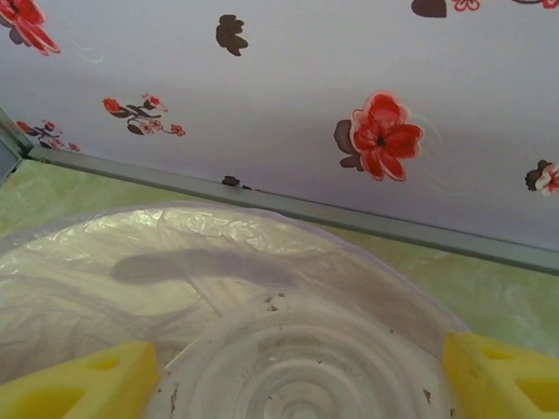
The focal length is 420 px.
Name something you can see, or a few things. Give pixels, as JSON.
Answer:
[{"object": "clear bottle", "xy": [293, 389]}]

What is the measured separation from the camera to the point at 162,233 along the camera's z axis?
0.561 ft

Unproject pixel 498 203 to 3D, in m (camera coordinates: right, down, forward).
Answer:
(0.225, -0.006, 0.424)

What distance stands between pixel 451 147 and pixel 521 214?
11.4 cm

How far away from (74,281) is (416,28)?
11.21 inches

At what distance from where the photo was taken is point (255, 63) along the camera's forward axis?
396 mm

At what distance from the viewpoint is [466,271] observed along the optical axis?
43.9cm

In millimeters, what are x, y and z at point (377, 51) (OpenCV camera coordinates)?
(81, -130, 338)

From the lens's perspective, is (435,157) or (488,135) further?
(435,157)

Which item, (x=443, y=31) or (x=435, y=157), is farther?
(x=435, y=157)

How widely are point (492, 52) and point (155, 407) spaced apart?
12.70 inches

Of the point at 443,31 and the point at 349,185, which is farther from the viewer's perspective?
the point at 349,185

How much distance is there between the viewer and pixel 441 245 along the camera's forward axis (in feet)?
1.54

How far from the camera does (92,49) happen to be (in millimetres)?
466

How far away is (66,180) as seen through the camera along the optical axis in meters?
0.63

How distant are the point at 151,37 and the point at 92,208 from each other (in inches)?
10.75

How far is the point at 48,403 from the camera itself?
7.4 centimetres

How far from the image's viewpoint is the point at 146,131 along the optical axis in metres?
0.56
